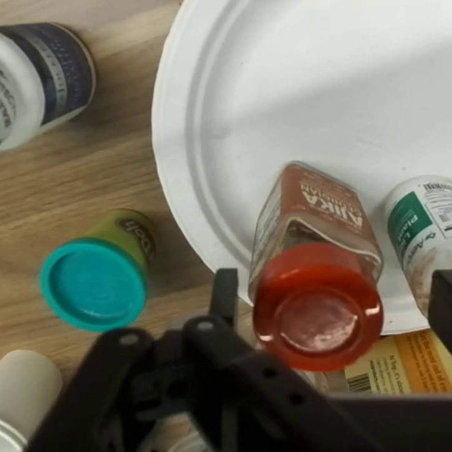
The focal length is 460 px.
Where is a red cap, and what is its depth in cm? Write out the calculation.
Position in the image: (317, 314)
Opposite edges: (254, 307), (381, 307)
Size in pixels = 381 − 254 = 127 px
Physical size ≈ 4.3 cm
Distance = focal length × physical size ÷ size in pixels = 460 × 4.3 ÷ 127 = 15.6 cm
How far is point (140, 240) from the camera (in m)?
0.240
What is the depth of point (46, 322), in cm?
30.2
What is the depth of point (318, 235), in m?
0.172
